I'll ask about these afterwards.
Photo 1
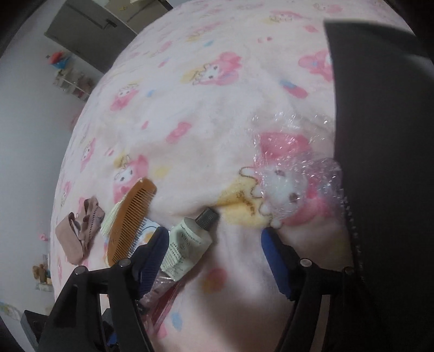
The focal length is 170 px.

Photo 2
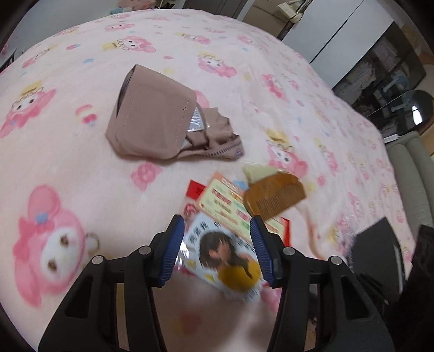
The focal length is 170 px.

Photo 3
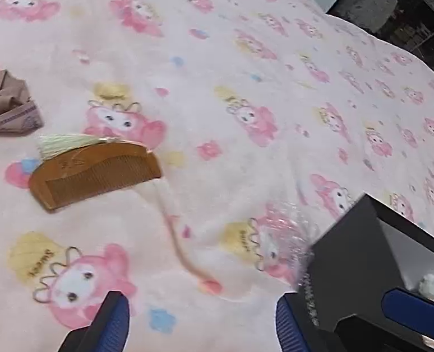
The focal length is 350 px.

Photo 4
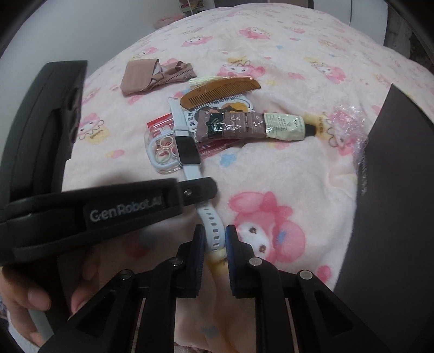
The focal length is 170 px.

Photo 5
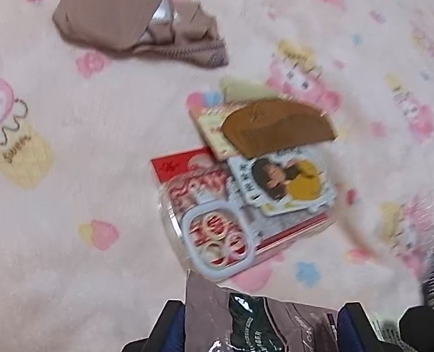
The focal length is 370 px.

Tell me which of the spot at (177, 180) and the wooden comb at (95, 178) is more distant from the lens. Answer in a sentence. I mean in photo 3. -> In terms of distance to the camera, between the spot at (177, 180) and the wooden comb at (95, 178) the larger belongs to the spot at (177, 180).
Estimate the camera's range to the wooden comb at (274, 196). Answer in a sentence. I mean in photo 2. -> From where the picture was taken, the wooden comb at (274, 196) is about 19.6 cm away.
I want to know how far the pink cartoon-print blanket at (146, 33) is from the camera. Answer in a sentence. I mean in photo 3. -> Relative to the camera, the pink cartoon-print blanket at (146, 33) sits at a depth of 43.5 cm.
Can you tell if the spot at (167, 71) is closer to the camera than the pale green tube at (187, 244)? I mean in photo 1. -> Nope.
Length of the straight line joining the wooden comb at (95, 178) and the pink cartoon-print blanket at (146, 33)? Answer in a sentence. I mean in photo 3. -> The straight-line distance between the wooden comb at (95, 178) and the pink cartoon-print blanket at (146, 33) is 25.5 cm.
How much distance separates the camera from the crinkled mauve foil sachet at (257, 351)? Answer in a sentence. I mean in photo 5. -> The distance from the camera to the crinkled mauve foil sachet at (257, 351) comes out to 10.7 cm.
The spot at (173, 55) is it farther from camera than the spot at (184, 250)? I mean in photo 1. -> Yep.
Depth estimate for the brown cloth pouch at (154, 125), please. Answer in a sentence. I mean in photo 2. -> The brown cloth pouch at (154, 125) appears at a camera distance of 13.8 cm.
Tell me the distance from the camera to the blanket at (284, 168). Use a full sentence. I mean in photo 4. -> The distance from the camera to the blanket at (284, 168) comes out to 15.3 cm.
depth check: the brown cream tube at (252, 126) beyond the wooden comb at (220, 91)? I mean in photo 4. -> Nope.
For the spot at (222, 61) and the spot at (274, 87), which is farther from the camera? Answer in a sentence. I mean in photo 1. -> Checking the spot at (222, 61) against the spot at (274, 87), the farther from the camera turns out to be the spot at (222, 61).
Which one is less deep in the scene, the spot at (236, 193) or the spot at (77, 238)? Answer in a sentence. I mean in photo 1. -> Of the spot at (236, 193) and the spot at (77, 238), the camera is closer to the spot at (236, 193).
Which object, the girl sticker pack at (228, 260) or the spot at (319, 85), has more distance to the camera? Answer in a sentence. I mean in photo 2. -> Of the girl sticker pack at (228, 260) and the spot at (319, 85), the one farther from the camera is the spot at (319, 85).
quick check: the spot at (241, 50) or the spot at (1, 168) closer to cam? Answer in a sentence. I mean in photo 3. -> Between the spot at (1, 168) and the spot at (241, 50), the nearer to the camera turns out to be the spot at (1, 168).
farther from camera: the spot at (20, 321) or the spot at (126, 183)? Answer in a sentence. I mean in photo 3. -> From the camera's viewpoint, the farther of the spot at (20, 321) and the spot at (126, 183) is the spot at (126, 183).
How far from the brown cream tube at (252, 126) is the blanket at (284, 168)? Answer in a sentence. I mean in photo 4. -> The blanket at (284, 168) and the brown cream tube at (252, 126) sit about 5.6 cm from each other.
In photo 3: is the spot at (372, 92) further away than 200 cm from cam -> Nope.
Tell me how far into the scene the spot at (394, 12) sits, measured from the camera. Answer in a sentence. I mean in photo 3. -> In camera coordinates, the spot at (394, 12) has a depth of 175.0 cm.
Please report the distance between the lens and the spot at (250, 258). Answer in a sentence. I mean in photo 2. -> The spot at (250, 258) appears at a camera distance of 14.7 cm.
